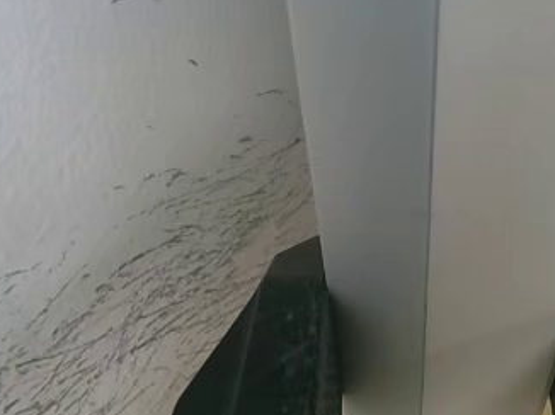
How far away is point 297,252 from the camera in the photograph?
3.29 inches

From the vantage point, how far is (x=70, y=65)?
0.336 feet

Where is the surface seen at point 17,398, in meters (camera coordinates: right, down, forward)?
(-0.043, 0.032, 0.120)

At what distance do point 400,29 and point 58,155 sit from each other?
0.069 meters

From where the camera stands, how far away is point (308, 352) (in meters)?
0.067

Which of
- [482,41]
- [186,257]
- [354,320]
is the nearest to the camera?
[482,41]

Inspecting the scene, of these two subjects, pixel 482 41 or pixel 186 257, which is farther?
pixel 186 257

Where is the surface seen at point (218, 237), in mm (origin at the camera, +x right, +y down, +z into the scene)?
(-12, 6, 148)

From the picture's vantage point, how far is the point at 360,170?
60mm

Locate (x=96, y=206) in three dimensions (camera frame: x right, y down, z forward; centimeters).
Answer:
(-2.9, 0.0, 11.6)

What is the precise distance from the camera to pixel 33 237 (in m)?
0.109

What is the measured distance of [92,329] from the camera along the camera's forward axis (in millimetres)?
129

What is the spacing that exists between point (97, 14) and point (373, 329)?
6.3 cm

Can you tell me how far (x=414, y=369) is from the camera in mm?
74

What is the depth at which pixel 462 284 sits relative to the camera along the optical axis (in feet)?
0.210

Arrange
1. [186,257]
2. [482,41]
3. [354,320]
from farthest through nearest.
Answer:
1. [186,257]
2. [354,320]
3. [482,41]

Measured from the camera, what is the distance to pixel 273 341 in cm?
6.8

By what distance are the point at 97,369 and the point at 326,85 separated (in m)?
0.094

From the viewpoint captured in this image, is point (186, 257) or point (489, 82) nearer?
point (489, 82)
